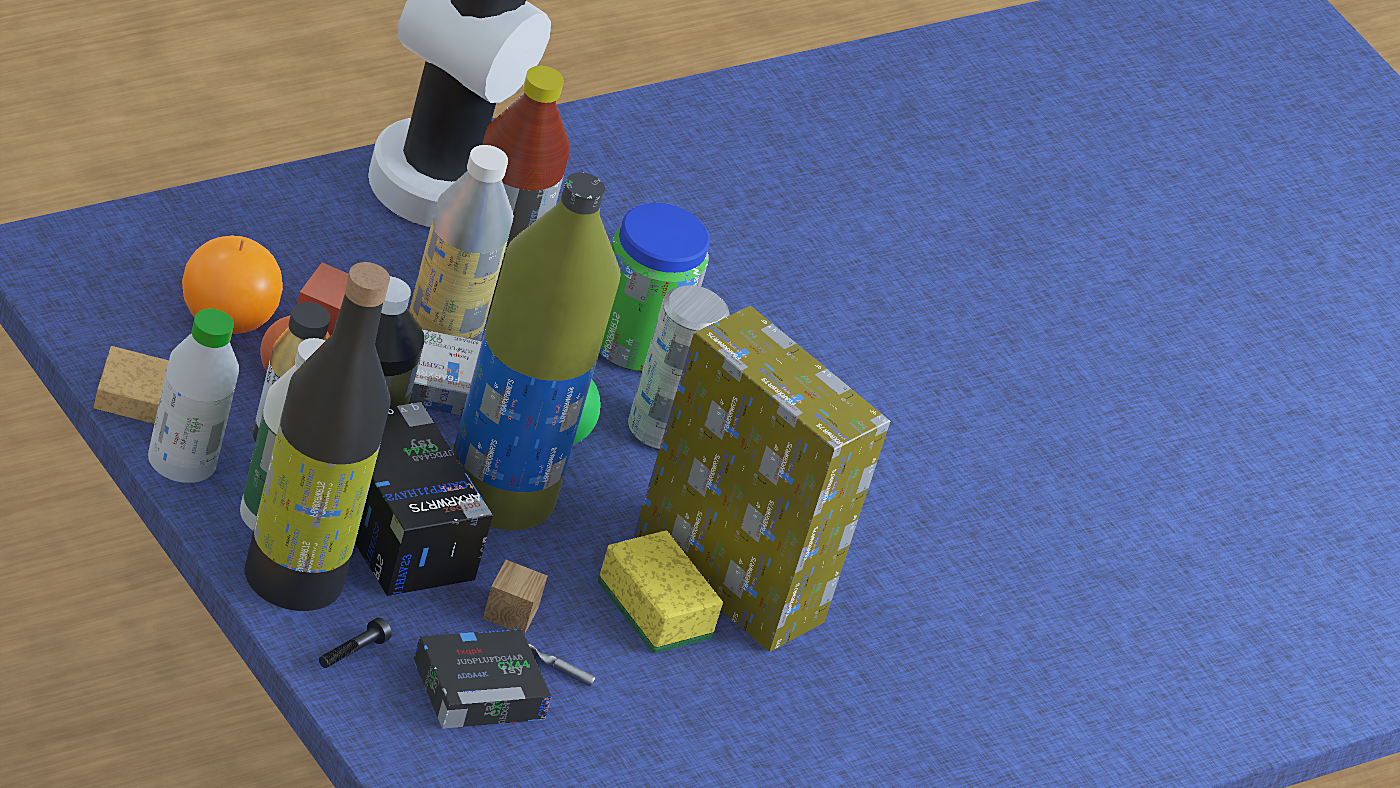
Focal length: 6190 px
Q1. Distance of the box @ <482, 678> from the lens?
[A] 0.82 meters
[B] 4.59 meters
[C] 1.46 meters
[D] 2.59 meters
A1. B

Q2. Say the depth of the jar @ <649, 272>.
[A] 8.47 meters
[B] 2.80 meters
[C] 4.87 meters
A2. C

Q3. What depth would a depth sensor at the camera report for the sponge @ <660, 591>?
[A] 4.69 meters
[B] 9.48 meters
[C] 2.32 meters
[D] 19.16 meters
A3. A

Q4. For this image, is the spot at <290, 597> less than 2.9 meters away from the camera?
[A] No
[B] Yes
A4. A

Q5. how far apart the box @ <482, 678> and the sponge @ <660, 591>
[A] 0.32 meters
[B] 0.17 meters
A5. B

